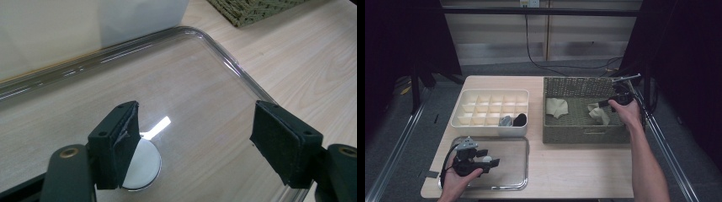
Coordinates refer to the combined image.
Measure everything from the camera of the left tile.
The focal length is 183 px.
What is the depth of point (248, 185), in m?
0.14
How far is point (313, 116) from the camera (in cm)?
20.6
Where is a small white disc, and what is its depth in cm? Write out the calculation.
Position in the image: (141, 166)
Opposite edges: (136, 190), (153, 144)
Span in pixels = √((153 − 136)² + (190 − 144)²) = 49 px
Real span ≈ 3.3 cm
Depth = focal length × real span / span in pixels = 183 × 3.3 / 49 = 12.3 cm
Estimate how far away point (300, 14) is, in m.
0.33
